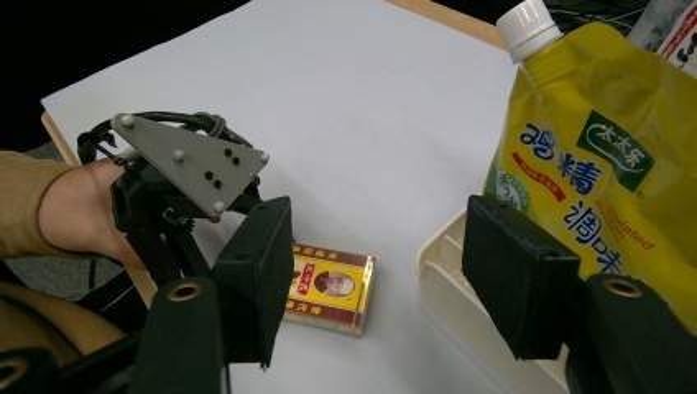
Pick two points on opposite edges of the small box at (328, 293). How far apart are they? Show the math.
Actual span ≈ 6.0 cm
Opposite edges: (323, 327), (336, 251)
Span in the image = √((336 - 323)² + (327 - 251)²) = 77 px
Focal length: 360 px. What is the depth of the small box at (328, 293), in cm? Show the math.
Distance = focal length × actual span / span in the image = 360 × 6.0 / 77 = 28.1 cm
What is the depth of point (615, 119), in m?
0.139
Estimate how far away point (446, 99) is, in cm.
43.4
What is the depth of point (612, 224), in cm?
15.8
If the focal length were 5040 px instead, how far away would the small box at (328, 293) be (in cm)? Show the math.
Distance = focal length × actual span / span in the image = 5040 × 6.0 / 77 = 392.7 cm
